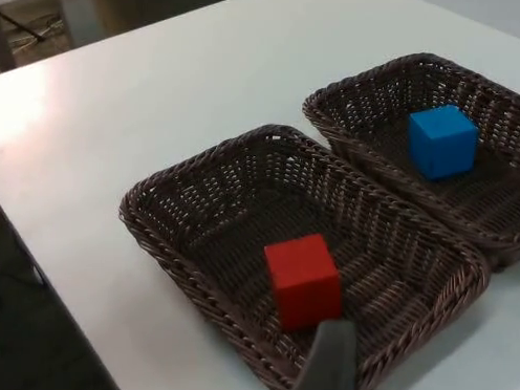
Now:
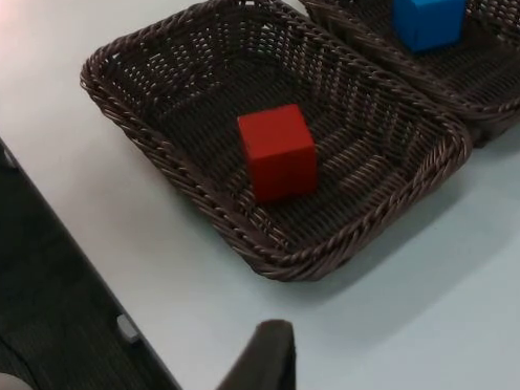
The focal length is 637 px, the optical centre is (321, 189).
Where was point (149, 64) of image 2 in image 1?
[182, 196]
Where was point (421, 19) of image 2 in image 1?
[437, 150]
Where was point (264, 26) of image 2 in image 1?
[289, 158]
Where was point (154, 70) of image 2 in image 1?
[187, 201]
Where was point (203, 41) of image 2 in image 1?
[233, 173]
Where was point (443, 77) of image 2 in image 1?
[460, 203]
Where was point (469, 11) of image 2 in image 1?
[481, 140]
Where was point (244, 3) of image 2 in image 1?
[271, 138]
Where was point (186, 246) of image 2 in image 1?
[213, 375]
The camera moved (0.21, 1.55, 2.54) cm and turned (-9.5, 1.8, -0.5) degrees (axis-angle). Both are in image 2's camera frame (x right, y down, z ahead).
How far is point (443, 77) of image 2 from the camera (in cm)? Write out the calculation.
Match in image 1: (460, 203)
Lens distortion: small
Corrected for the turn = (460, 203) rotated by (9.5, -1.8, 0.5) degrees = (441, 98)
Disparity in y = 98 - 77 = 21 px
Pixels from centre = 98 - 189 = -91 px
Depth = (focal length × move down - pixels from centre × move ahead) / disparity = (637 × 1.55 - (-91) × 2.54) / 21 = (987.35 - (-231.14)) / 21 = 1218.49 / 21 = 58.0 cm
